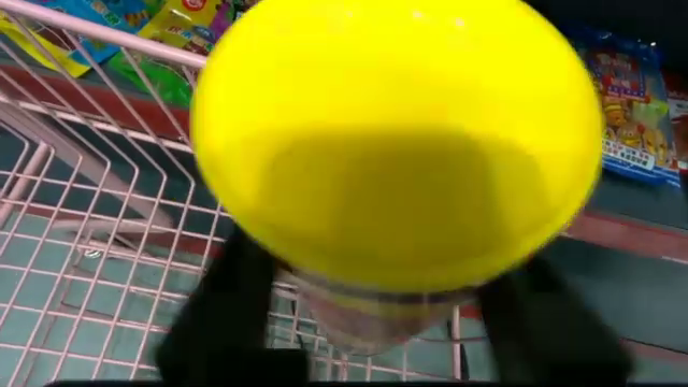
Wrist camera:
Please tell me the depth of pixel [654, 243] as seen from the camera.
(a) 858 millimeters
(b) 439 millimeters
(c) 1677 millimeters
b

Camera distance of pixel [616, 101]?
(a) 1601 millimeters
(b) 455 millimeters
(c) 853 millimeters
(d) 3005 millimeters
b

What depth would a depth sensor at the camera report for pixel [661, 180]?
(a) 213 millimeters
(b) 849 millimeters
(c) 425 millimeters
c

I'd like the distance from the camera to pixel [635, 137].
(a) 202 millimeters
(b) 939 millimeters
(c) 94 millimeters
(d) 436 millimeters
d

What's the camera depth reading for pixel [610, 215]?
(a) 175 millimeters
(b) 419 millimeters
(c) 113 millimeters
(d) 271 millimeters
b

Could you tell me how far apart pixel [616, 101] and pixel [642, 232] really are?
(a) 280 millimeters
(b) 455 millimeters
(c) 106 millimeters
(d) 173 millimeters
d

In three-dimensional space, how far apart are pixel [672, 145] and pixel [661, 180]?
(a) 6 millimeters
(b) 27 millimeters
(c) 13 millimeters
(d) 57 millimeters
d

